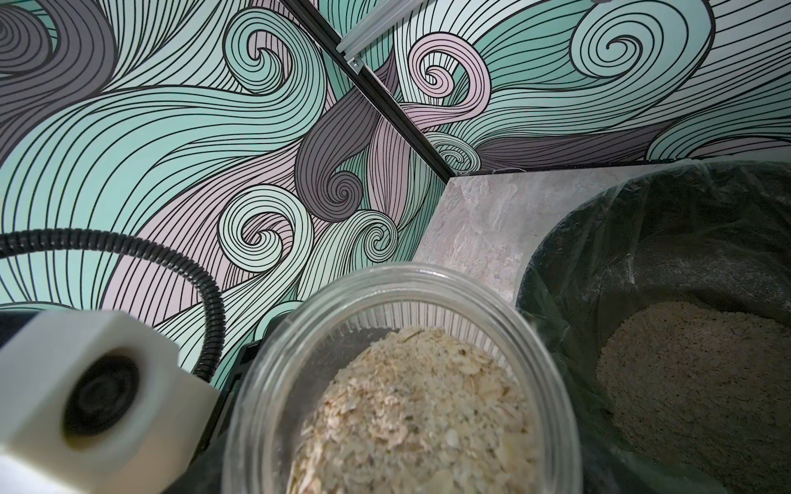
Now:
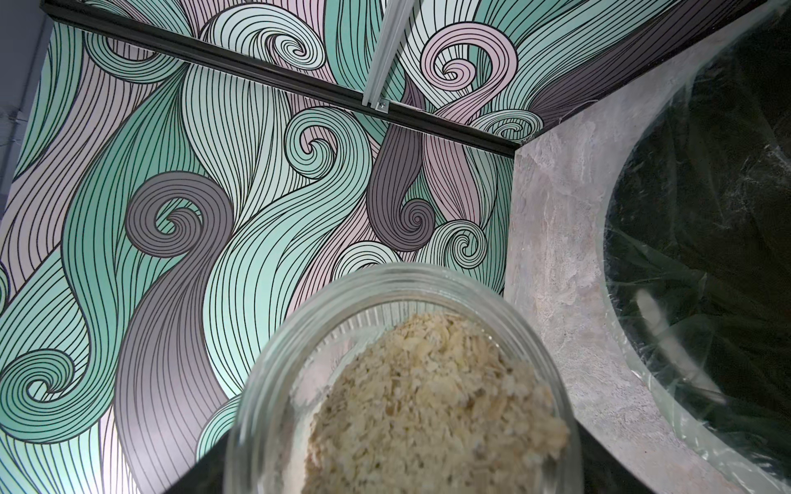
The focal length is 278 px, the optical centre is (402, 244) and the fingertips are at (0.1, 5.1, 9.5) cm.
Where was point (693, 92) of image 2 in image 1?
[619, 194]
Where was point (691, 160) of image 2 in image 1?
[594, 241]
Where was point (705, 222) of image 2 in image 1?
[577, 290]
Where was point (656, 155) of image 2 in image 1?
[578, 226]
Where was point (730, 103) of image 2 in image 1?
[630, 214]
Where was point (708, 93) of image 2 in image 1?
[625, 200]
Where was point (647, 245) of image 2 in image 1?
[547, 290]
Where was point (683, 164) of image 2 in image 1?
[589, 242]
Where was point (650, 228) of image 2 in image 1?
[553, 278]
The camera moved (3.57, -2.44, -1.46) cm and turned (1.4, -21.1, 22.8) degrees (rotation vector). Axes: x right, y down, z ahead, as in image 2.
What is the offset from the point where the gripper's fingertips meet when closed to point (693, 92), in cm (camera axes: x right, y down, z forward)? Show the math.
In image 1: (619, 194)
Lens distortion: small
Corrected for the turn = (619, 194) rotated by (-1.4, 21.1, -22.8) degrees = (793, 34)
Disparity in x = 793 - 693 = 100 px
Pixels from centre = 793 - 402 = 391 px
Depth = (focal length * move right - pixels from centre * move ahead) / disparity = (278 * 3.57 - 391 * (-1.46)) / 100 = (992.46 - (-570.86)) / 100 = 1563.32 / 100 = 15.6 cm
Right of the camera: about 16.4 cm
Down from the camera: about -8.0 cm
From the fingertips = (right, down, depth) - fingertips = (16.4, -8.0, 15.6) - (0.1, 5.1, 9.5) = (16.3, -13.1, 6.1) cm
If I closed now, would that point be between the fingertips? no
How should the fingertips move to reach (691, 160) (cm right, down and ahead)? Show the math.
In image 1: (594, 241)
Lens distortion: small
Corrected for the turn = (594, 241) rotated by (-1.4, 21.1, -22.8) degrees = (779, 115)
Disparity in x = 779 - 691 = 88 px
Pixels from centre = 779 - 402 = 377 px
Depth = (focal length * move right - pixels from centre * move ahead) / disparity = (278 * 3.57 - 377 * (-1.46)) / 88 = (992.46 - (-550.42)) / 88 = 1542.88 / 88 = 17.5 cm
Right of the camera: about 18.3 cm
Down from the camera: about -4.9 cm
From the fingertips = (right, down, depth) - fingertips = (18.3, -4.9, 17.5) - (0.1, 5.1, 9.5) = (18.2, -10.0, 8.0) cm
If I closed now, would that point be between the fingertips? no
